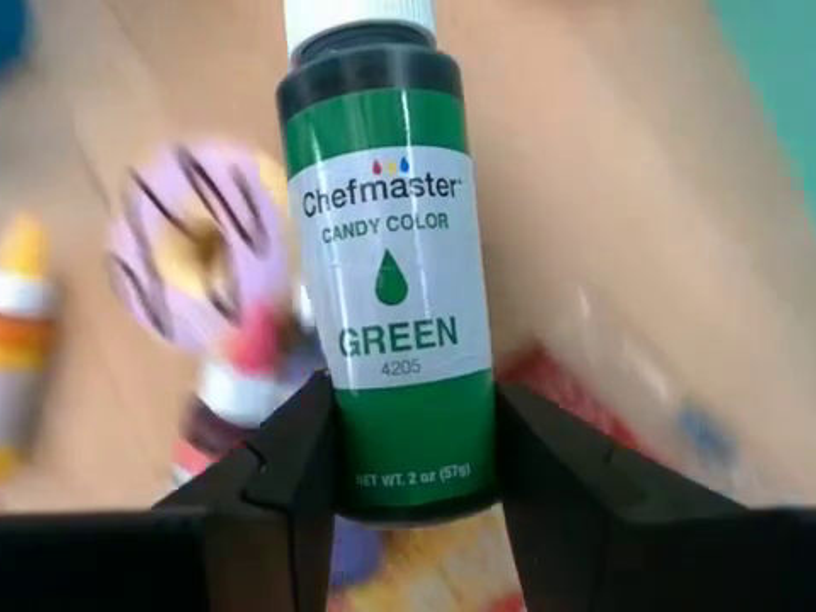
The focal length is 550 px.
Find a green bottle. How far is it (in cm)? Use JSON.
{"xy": [371, 90], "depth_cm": 8.6}
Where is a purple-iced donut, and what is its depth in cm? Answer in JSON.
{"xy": [201, 245], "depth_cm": 20.5}
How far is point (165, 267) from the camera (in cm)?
20.7
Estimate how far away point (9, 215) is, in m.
0.28
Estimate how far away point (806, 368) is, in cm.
16.1
